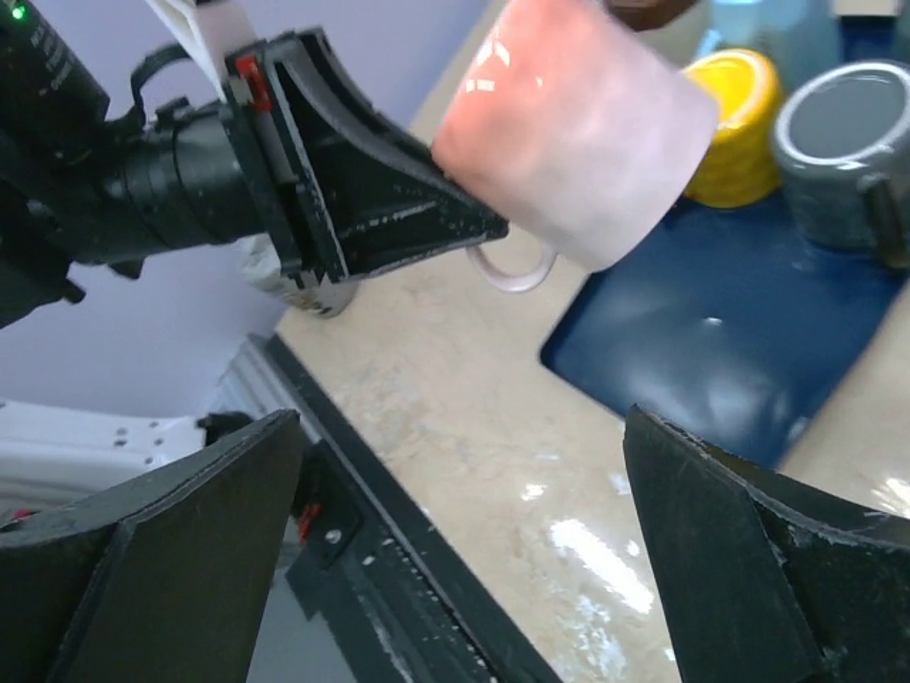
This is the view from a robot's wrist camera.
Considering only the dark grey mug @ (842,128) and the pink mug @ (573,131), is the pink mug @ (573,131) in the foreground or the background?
The foreground.
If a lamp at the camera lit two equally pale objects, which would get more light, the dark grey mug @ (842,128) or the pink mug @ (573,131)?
The pink mug.
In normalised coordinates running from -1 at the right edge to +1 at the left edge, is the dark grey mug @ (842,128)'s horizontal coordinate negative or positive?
Negative.
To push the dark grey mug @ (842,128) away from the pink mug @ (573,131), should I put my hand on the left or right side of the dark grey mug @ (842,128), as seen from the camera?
Left.
